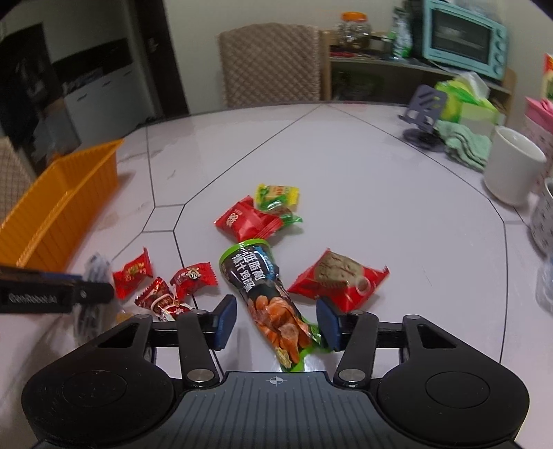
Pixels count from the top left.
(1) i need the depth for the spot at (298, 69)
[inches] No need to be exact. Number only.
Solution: 36
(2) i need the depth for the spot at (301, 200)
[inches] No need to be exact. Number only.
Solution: 11
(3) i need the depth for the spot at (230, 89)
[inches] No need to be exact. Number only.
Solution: 39
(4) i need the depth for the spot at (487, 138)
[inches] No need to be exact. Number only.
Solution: 13
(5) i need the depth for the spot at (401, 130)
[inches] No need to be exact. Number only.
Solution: 16
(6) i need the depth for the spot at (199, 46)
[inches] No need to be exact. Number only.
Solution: 41
